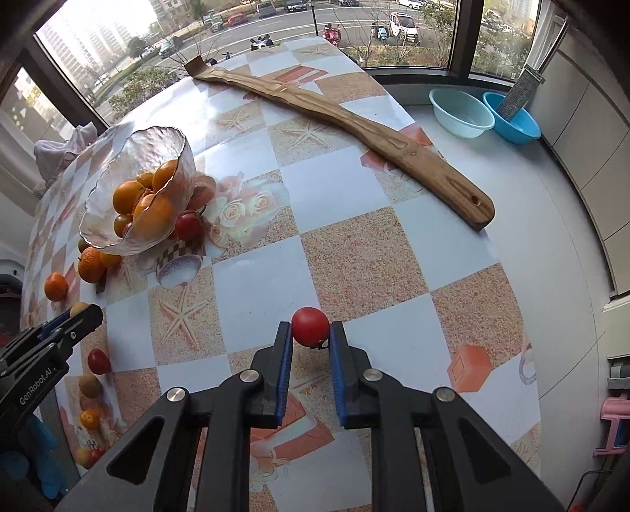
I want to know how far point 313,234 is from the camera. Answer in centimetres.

From the viewpoint of this photo, point 313,234 is 15.8 cm away.

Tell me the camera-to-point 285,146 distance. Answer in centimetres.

In this image, the depth of point 285,146 is roughly 18.8 cm.

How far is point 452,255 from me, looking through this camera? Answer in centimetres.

From where the picture was taken, point 452,255 is about 13.6 cm away.

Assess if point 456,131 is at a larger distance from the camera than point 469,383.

Yes

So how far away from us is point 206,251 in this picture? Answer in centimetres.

Point 206,251 is at a depth of 16.8 cm.

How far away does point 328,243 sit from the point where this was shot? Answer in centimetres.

Point 328,243 lies at roughly 15.5 cm from the camera.

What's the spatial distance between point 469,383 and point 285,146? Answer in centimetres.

The distance separating point 469,383 and point 285,146 is roughly 22.4 cm.

